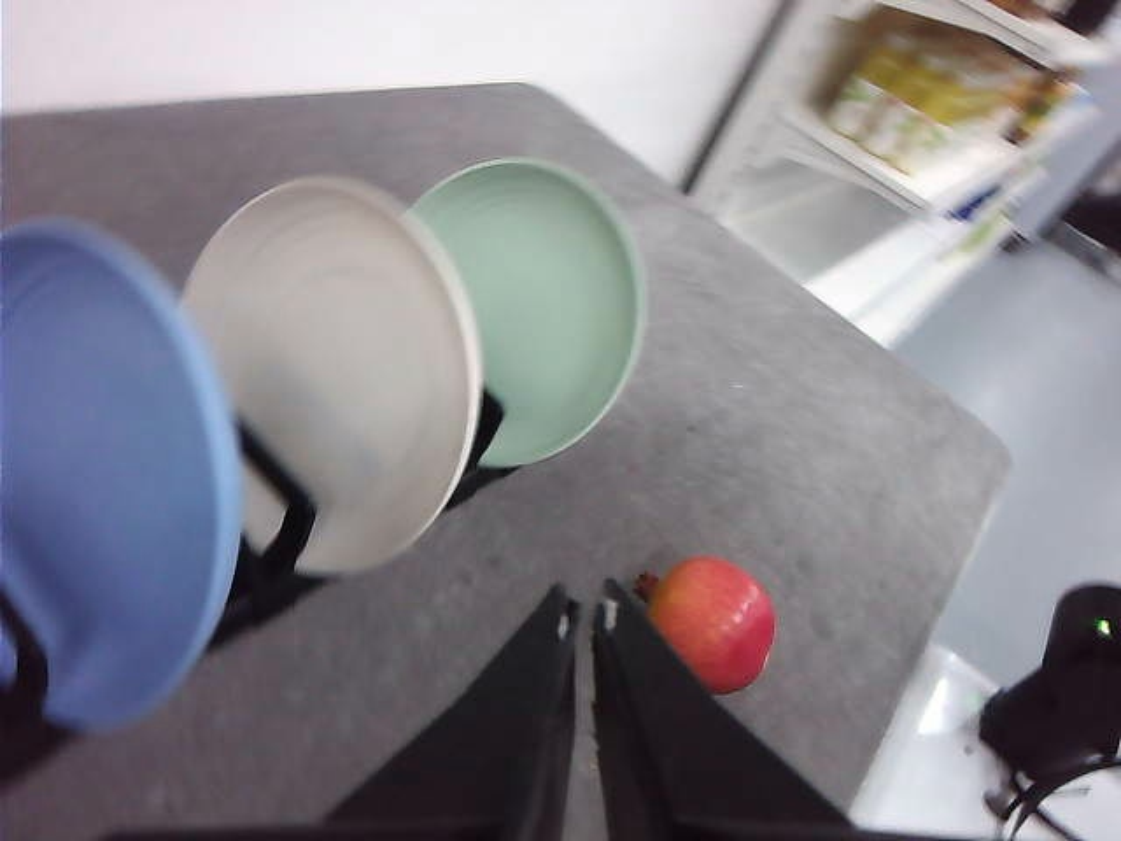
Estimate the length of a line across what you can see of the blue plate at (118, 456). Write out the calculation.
Actual size ≈ 19.2 cm
Edges: (120, 244), (120, 724)
Size in pixels = 724 − 244 = 480 px
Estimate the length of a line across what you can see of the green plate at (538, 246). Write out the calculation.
Actual size ≈ 19.1 cm
Edges: (506, 161), (579, 437)
Size in pixels = √((579 − 506)² + (437 − 161)²) = 285 px
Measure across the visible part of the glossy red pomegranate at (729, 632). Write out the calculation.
Actual size ≈ 7.9 cm
Edges: (676, 566), (760, 671)
Size in pixels = √((760 − 676)² + (671 − 566)²) = 134 px
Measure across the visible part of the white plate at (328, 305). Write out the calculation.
Actual size ≈ 19.6 cm
Edges: (277, 188), (423, 528)
Size in pixels = √((423 − 277)² + (528 − 188)²) = 370 px
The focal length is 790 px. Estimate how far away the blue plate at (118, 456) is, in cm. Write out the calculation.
Depth = focal length × actual size / size in pixels = 790 × 19.2 / 480 = 31.6 cm
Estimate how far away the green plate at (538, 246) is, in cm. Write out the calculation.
Depth = focal length × actual size / size in pixels = 790 × 19.1 / 285 = 52.9 cm
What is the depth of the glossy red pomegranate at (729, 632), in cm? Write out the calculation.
Depth = focal length × actual size / size in pixels = 790 × 7.9 / 134 = 46.6 cm
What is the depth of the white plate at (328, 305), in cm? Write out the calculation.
Depth = focal length × actual size / size in pixels = 790 × 19.6 / 370 = 41.8 cm
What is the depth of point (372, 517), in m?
0.437
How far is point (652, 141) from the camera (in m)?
1.519
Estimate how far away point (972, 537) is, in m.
0.748
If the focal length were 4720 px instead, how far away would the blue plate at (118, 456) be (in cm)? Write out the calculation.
Depth = focal length × actual size / size in pixels = 4720 × 19.2 / 480 = 188.8 cm
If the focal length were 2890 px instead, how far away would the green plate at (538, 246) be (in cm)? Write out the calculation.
Depth = focal length × actual size / size in pixels = 2890 × 19.1 / 285 = 193.7 cm
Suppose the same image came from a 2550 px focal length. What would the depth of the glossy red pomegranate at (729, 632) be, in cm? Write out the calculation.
Depth = focal length × actual size / size in pixels = 2550 × 7.9 / 134 = 150.3 cm
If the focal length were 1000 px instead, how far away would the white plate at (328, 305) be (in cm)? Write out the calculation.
Depth = focal length × actual size / size in pixels = 1000 × 19.6 / 370 = 53.0 cm
